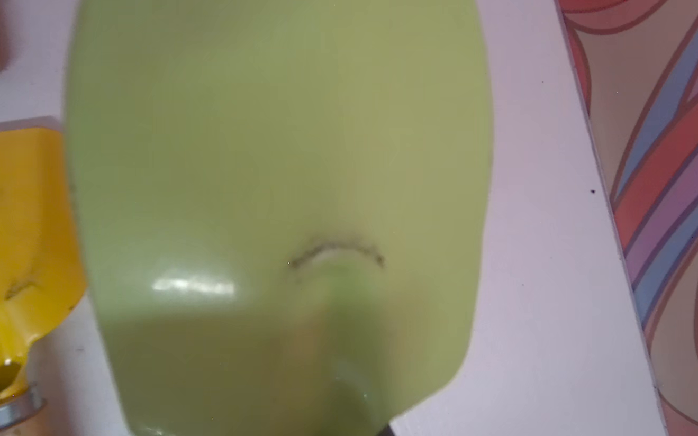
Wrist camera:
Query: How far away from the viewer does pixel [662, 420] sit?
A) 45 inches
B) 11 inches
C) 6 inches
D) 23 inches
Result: B)
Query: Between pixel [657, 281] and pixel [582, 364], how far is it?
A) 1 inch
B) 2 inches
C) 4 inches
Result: C)
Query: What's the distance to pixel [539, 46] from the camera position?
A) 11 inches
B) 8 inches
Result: A)
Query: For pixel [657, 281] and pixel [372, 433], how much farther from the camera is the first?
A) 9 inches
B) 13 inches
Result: A)
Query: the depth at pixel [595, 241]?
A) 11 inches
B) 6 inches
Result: A)
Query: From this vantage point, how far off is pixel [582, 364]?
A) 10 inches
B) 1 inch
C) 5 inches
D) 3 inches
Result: A)
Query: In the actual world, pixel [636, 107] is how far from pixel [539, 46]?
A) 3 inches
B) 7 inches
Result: A)
